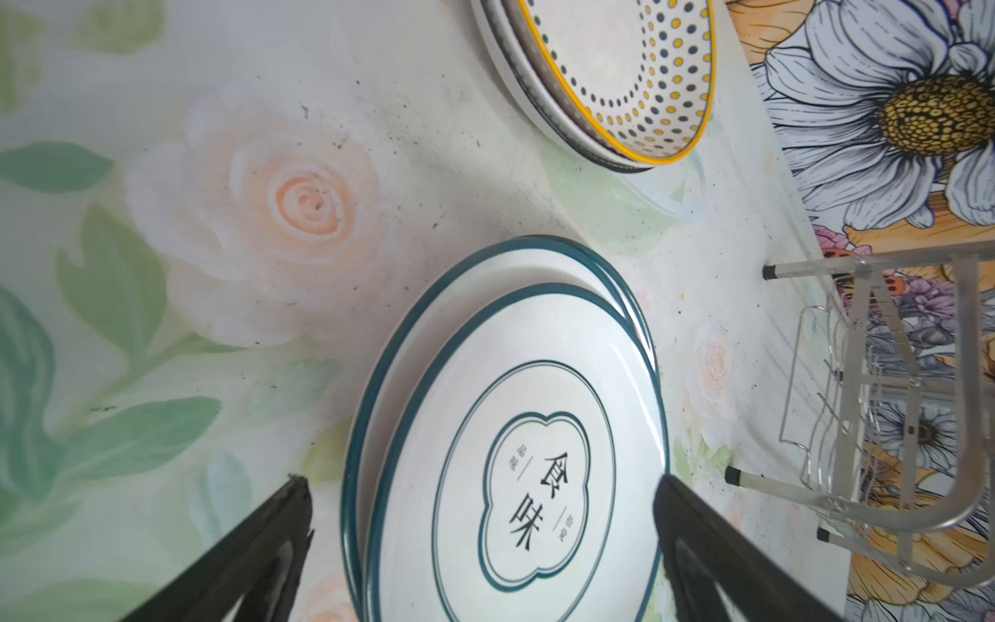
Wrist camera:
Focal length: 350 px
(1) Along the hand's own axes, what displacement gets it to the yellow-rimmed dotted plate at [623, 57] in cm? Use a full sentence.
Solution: The gripper-frame move from the fingertips to the yellow-rimmed dotted plate at [623, 57] is 9.6 cm right, 11.8 cm up and 21.4 cm forward.
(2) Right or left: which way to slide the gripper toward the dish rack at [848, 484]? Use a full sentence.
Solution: To bring the tool in line with the dish rack at [848, 484], nudge it right.
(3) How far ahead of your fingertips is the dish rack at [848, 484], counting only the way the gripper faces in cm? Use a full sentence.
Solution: Looking down the gripper's axis, the fingertips are behind the dish rack at [848, 484] by 13.5 cm.
